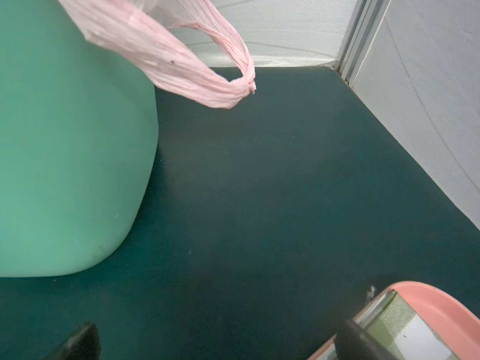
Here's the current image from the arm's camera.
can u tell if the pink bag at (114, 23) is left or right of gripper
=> left
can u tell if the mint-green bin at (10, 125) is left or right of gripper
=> left
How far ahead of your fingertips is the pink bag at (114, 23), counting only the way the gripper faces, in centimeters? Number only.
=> 3.7
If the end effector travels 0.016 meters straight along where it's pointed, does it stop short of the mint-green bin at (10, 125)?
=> Yes.
